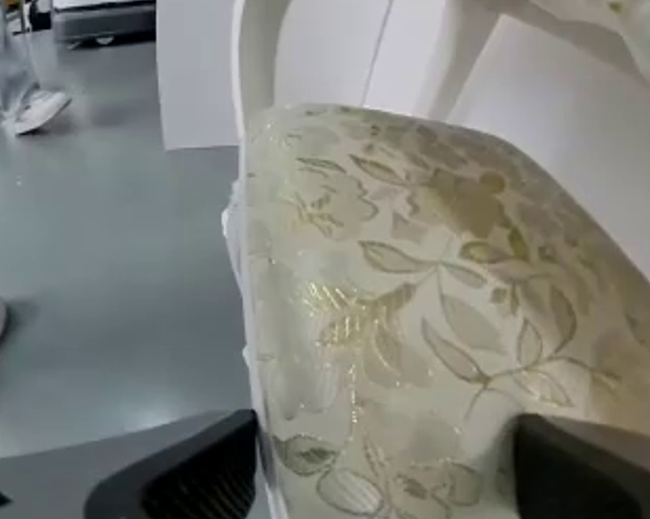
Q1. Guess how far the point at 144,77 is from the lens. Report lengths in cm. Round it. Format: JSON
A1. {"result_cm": 128}

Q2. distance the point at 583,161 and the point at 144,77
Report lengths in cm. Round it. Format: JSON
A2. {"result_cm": 166}

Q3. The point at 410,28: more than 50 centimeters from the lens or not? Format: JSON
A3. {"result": true}

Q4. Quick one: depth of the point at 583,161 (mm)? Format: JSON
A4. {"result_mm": 349}

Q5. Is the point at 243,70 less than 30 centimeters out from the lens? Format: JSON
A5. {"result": false}

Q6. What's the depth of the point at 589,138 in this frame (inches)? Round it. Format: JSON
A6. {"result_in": 13}

